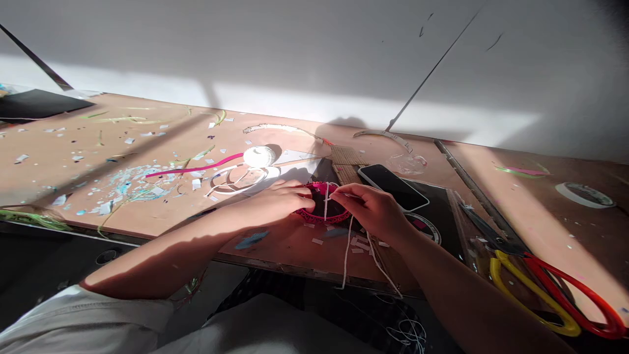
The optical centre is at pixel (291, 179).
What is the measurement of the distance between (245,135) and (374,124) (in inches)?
17.32

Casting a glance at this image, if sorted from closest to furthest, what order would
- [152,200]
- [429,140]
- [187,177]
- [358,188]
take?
[358,188], [152,200], [187,177], [429,140]

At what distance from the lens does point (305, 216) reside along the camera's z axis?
0.27 metres

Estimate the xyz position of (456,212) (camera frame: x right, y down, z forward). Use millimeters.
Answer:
(343, 92, 324)

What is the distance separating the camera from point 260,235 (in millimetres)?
265

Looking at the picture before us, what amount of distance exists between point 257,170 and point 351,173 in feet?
0.75

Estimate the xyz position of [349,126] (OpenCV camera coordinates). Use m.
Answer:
(0.213, -0.258, 0.575)

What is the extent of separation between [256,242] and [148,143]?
0.46 metres

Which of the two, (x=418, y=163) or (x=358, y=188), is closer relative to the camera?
(x=358, y=188)

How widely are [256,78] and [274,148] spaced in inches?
11.51

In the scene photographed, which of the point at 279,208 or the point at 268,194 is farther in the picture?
the point at 268,194

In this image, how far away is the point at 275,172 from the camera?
0.36 metres

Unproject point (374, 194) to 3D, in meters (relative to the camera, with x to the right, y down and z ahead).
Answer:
(0.100, 0.024, 0.189)

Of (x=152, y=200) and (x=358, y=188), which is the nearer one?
(x=358, y=188)

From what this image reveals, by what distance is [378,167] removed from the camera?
38.7 centimetres

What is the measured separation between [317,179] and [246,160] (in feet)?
0.57

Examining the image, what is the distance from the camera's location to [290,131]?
0.51m

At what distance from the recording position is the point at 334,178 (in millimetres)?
363

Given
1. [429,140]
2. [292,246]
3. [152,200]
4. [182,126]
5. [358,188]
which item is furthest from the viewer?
[429,140]

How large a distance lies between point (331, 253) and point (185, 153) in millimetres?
448

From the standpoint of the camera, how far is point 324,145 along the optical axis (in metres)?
0.47

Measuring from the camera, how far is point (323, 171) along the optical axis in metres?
0.38

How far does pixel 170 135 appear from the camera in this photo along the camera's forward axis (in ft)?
1.50
